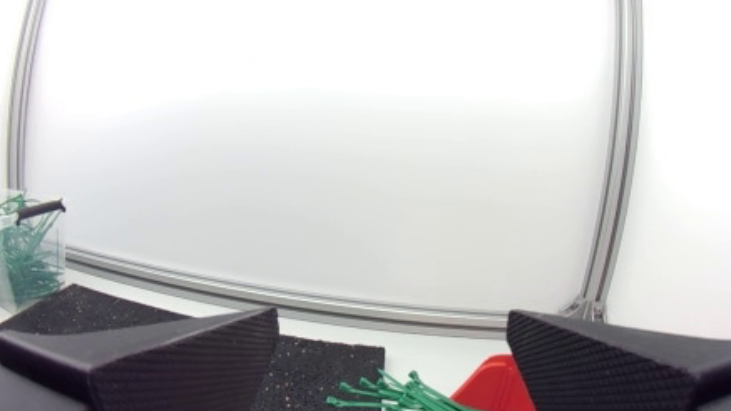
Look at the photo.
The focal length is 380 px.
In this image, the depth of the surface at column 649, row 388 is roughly 0.04 metres.
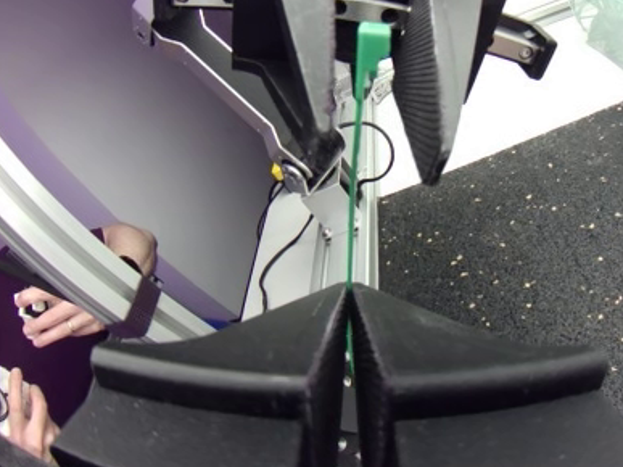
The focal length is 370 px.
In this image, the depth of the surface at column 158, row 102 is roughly 1.66 metres.
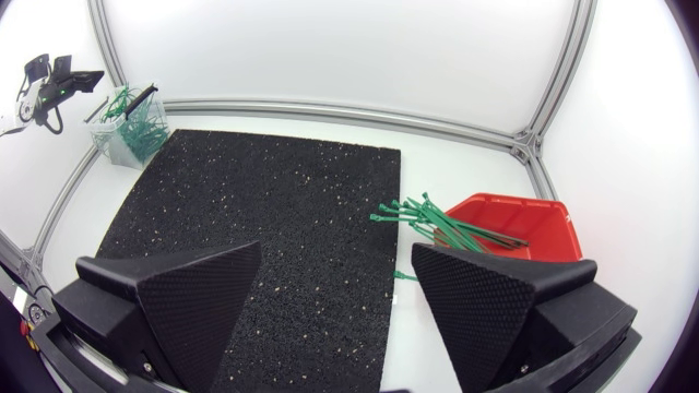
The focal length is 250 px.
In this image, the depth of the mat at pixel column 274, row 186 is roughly 0.47 metres.
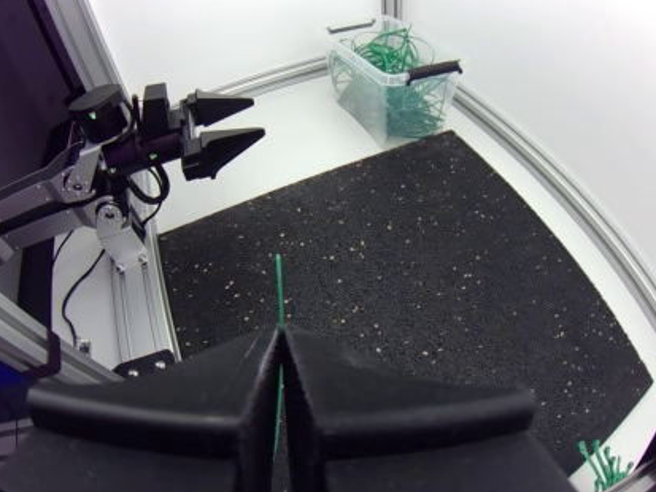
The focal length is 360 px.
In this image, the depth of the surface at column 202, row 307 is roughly 0.48 metres.
